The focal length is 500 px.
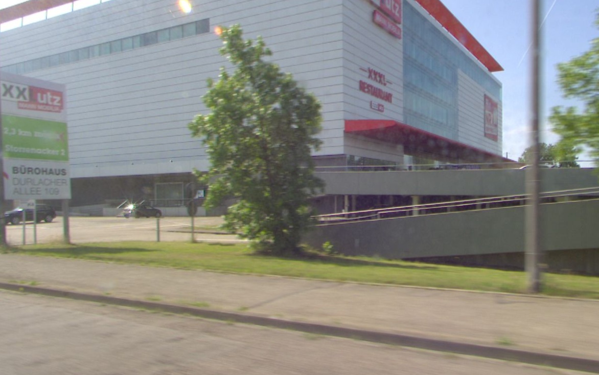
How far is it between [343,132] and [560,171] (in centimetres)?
2948

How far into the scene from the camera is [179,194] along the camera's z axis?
6399 centimetres

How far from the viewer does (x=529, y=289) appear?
725 centimetres

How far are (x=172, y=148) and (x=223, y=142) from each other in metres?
51.9

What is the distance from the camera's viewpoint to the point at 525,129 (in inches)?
283

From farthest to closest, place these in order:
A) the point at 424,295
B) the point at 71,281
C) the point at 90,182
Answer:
the point at 90,182 > the point at 71,281 > the point at 424,295

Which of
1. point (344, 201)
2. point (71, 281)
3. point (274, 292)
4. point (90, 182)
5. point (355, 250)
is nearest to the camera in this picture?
point (274, 292)

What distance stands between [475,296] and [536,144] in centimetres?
235

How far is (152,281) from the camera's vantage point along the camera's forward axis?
9554 millimetres

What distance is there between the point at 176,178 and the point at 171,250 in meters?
50.7

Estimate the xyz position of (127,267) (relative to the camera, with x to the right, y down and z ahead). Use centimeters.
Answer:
(-376, 170, 1156)

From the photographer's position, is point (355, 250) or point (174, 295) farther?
point (355, 250)

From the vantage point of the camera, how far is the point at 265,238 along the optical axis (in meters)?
16.1

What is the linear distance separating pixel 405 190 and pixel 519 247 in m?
13.7

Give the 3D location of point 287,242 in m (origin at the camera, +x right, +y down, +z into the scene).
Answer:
(-0.34, 1.64, 15.74)

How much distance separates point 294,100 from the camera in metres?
15.6

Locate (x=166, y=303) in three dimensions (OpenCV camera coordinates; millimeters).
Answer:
(-1963, 1681, 7768)

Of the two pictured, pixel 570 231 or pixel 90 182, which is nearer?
pixel 570 231

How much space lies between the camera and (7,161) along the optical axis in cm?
1865

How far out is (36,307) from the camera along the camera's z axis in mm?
7931

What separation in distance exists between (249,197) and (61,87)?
33.8ft

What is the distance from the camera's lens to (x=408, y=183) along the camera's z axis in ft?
89.7

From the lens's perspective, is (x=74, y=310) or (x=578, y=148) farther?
(x=578, y=148)
